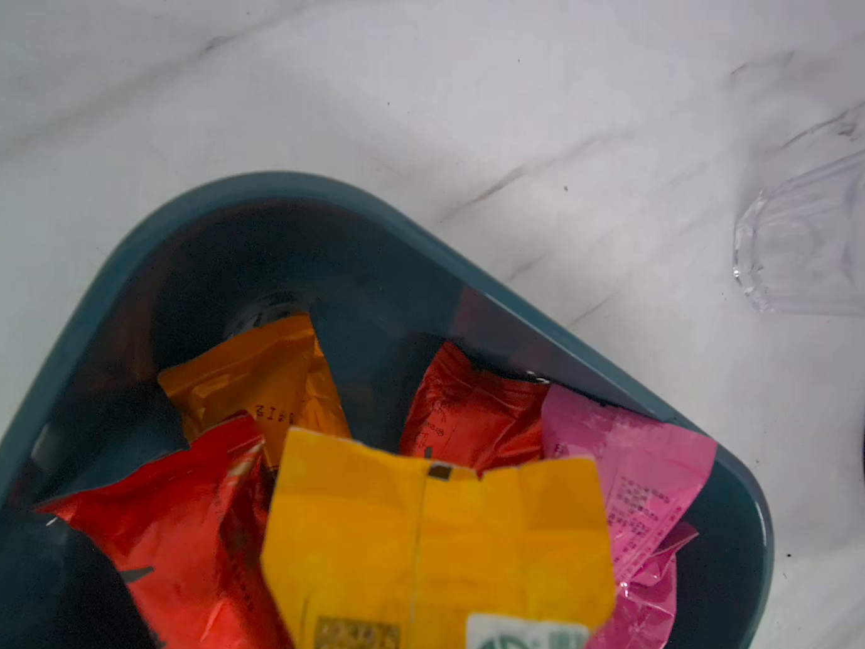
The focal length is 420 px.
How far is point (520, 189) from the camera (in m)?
0.184
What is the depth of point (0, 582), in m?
0.100
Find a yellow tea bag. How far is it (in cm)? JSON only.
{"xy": [439, 577], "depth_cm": 6.6}
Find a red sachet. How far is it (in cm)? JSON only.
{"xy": [472, 422], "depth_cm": 15.3}
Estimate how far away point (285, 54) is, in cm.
15.3
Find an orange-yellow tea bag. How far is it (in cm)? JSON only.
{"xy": [263, 372], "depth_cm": 13.6}
